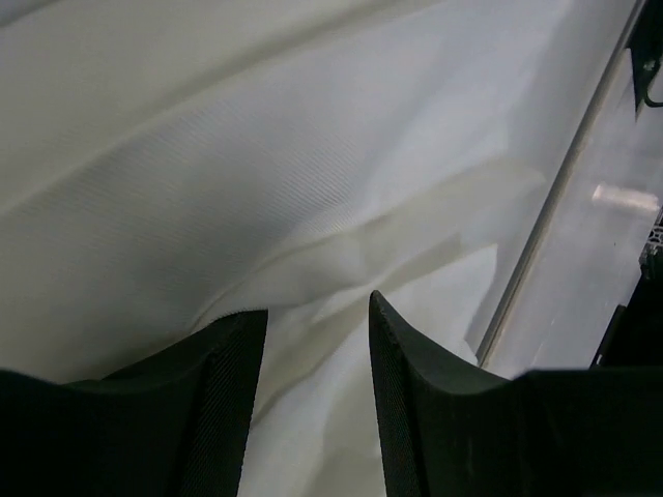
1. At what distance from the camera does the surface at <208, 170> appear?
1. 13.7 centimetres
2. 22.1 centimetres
1
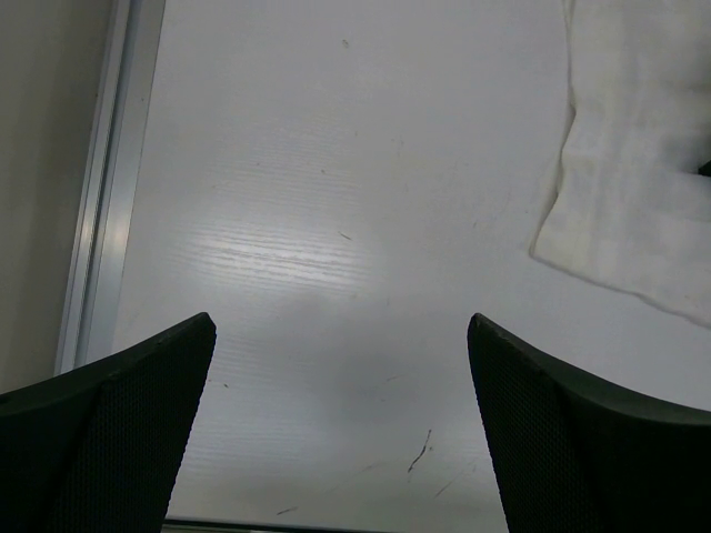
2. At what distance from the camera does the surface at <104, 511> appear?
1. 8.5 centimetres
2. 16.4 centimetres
1
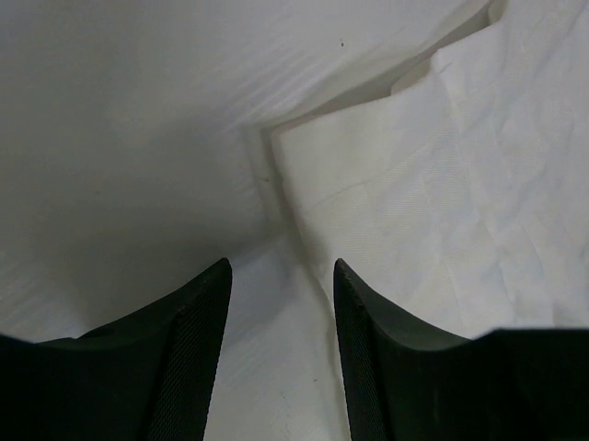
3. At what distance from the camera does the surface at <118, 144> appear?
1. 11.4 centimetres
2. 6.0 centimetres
1
